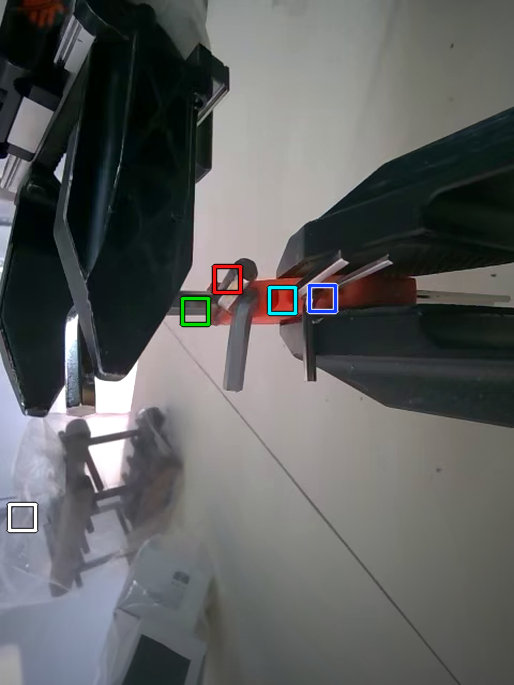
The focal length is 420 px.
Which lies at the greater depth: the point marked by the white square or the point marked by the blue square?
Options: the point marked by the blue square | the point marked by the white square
the point marked by the white square

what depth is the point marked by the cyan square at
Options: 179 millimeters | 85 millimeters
85 millimeters

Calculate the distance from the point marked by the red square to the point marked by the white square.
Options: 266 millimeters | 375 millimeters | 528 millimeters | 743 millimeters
528 millimeters

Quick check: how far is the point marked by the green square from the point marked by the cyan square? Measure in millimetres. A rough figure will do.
18 millimeters.

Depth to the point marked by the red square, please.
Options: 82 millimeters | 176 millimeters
82 millimeters

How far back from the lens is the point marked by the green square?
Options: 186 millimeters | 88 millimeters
88 millimeters

